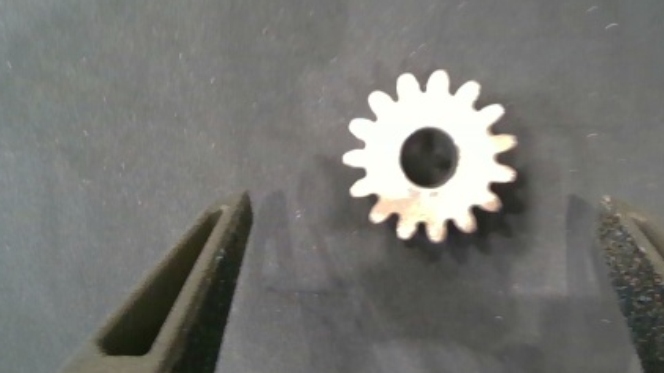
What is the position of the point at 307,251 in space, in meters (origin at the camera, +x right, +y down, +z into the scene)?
(-0.007, 0.020, 0.155)

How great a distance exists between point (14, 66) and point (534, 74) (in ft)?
0.50

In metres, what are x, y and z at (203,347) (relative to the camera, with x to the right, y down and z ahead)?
(-0.023, 0.029, 0.093)

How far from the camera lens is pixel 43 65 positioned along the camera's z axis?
16.2 cm

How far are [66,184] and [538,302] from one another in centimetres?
14.8

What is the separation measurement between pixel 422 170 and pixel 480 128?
2.6 centimetres

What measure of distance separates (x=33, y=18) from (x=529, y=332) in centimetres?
17.5

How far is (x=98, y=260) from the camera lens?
163 mm

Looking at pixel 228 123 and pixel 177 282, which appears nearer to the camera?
pixel 177 282

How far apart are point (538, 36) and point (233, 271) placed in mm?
106

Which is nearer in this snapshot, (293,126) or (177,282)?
(177,282)

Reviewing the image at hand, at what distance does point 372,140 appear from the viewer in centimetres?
13.1

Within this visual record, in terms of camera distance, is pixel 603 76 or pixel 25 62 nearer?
pixel 603 76

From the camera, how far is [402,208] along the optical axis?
130mm

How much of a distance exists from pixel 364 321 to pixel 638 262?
81 millimetres

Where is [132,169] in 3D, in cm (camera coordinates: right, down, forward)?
(-5.9, -0.5, 16.0)

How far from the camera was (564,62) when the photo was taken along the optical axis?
0.14m

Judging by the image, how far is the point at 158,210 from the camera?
16.0 centimetres

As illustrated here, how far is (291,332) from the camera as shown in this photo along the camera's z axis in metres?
0.16

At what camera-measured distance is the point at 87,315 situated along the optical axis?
16.4cm

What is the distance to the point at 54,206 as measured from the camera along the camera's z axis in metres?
0.16

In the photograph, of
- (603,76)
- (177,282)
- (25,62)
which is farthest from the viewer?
(25,62)

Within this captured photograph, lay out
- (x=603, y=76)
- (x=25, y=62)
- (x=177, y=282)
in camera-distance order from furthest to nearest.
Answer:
(x=25, y=62), (x=603, y=76), (x=177, y=282)
